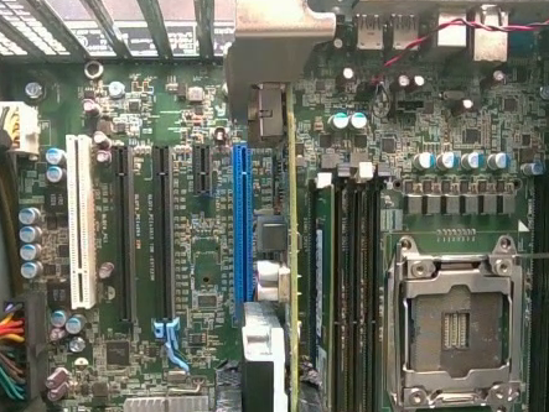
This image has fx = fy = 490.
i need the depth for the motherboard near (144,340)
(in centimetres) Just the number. 25.0
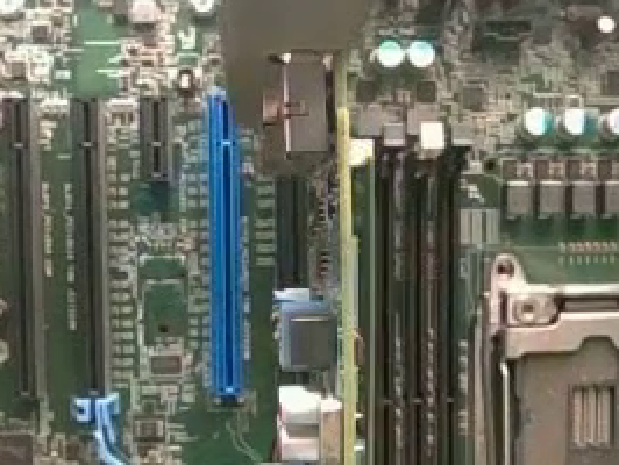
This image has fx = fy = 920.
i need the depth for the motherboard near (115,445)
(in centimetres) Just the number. 27.5
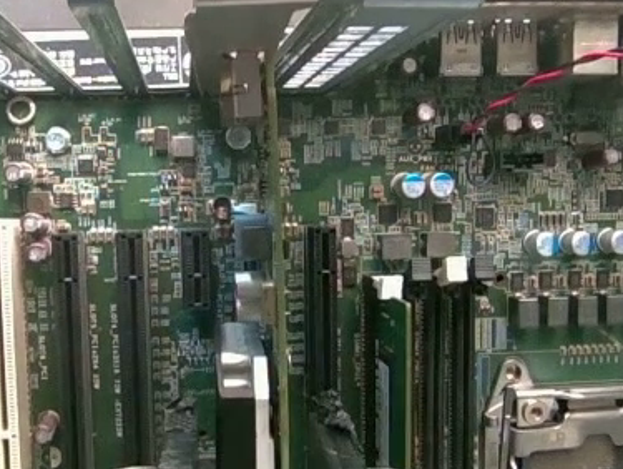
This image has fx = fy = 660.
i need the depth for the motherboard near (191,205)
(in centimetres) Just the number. 21.2
